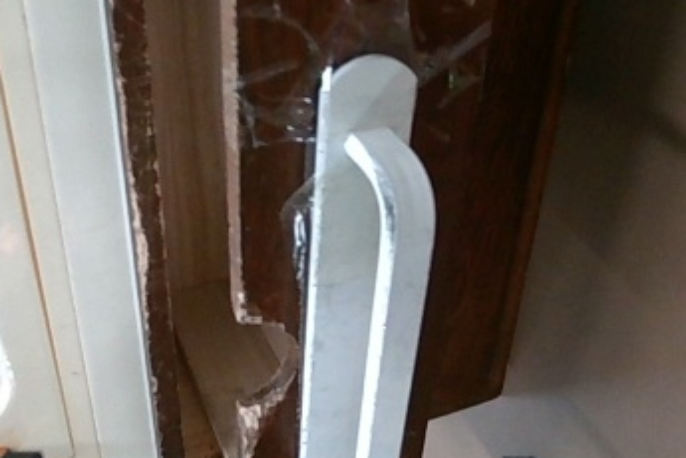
Prompt: Measure how far the drawer at pixel (366, 12) is from the gripper's fingertips. [centimetres]
Response: 11.1

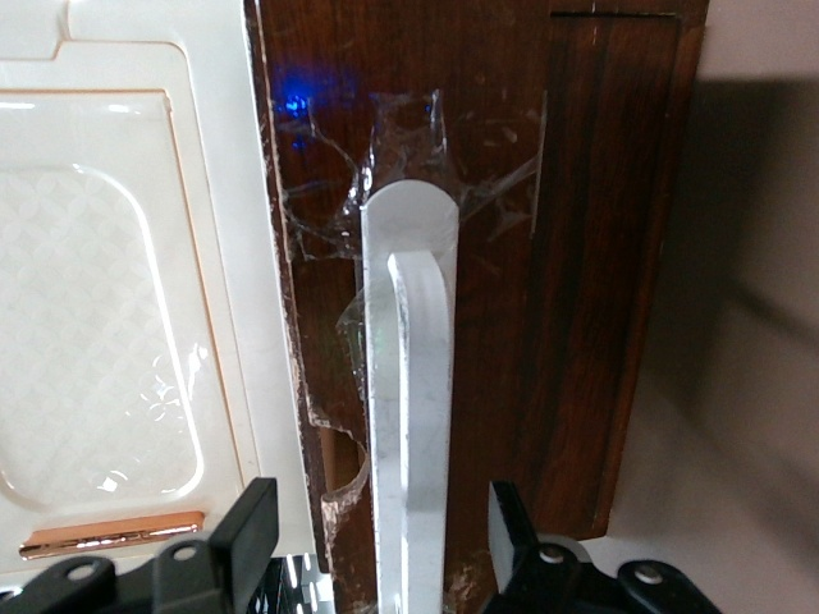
Prompt: Measure how far the white bar-loop handle at pixel (410, 385) is from the gripper's fingertips. [centimetres]
Response: 4.0

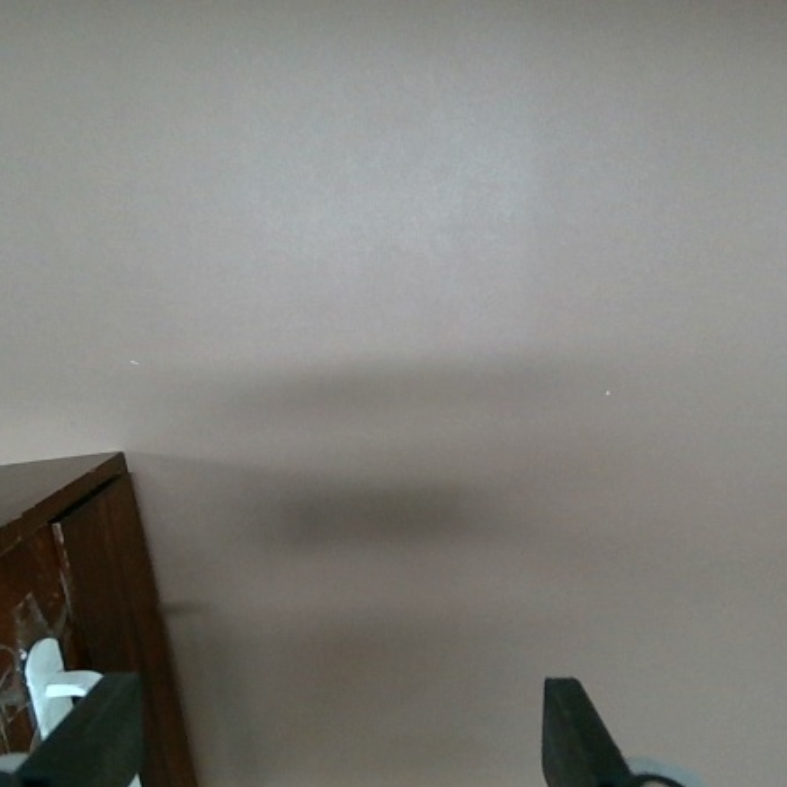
Prompt: Measure how far the white handle at pixel (57, 681) is from the gripper's fingertips. [centimetres]
Response: 25.9

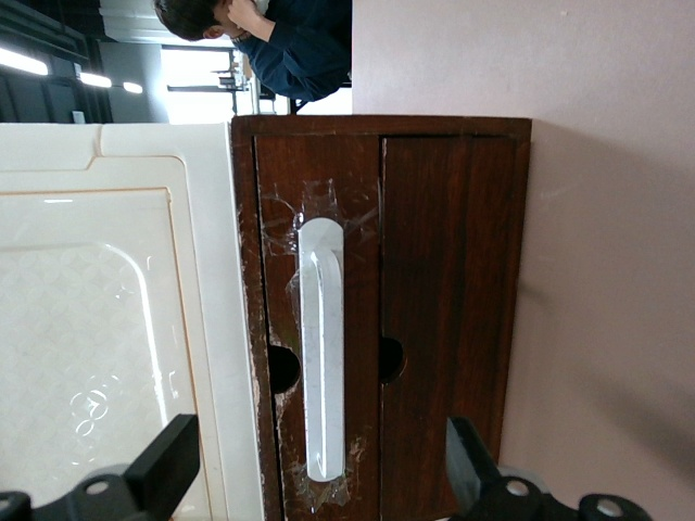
Prompt: Measure how far the white handle at pixel (323, 347) is from the gripper's fingertips. [centimetres]
Response: 10.3

